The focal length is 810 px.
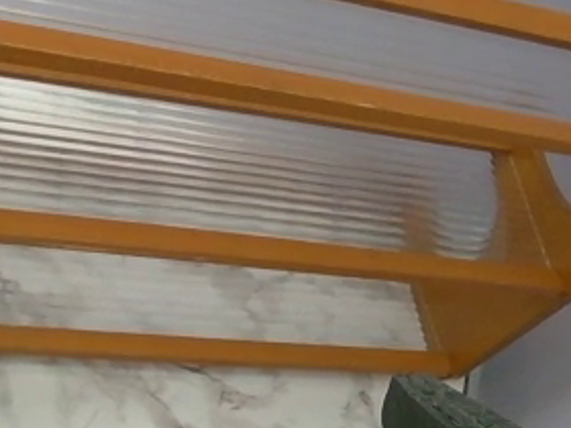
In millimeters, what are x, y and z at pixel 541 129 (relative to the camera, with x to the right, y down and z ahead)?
(127, -41, 427)

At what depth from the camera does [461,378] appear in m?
0.69

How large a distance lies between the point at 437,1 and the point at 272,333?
299 millimetres

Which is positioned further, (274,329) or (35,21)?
(274,329)

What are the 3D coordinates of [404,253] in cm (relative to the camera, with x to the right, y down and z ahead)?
(7.5, 2.7, 53.1)

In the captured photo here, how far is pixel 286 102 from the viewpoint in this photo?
366 millimetres

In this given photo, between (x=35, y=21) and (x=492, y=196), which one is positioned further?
(x=492, y=196)

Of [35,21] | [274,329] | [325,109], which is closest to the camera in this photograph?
[35,21]

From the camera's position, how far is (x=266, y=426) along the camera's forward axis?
597mm

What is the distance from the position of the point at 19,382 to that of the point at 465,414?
0.47 m

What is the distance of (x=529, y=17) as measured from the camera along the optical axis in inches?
19.05

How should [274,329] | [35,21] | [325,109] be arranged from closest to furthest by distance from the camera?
1. [35,21]
2. [325,109]
3. [274,329]

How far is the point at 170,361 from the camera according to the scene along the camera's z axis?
23.22 inches

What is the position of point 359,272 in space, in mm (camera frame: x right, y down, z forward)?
(45, 37, 508)

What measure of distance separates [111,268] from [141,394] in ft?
0.35

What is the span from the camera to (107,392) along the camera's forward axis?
0.56 metres

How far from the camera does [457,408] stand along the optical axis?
0.404ft

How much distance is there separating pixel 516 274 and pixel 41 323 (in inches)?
13.17

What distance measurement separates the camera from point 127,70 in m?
0.33

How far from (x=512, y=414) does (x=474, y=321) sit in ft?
0.35

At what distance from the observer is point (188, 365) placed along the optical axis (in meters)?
0.60

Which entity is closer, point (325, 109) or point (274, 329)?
point (325, 109)

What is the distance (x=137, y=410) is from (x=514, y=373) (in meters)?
0.34
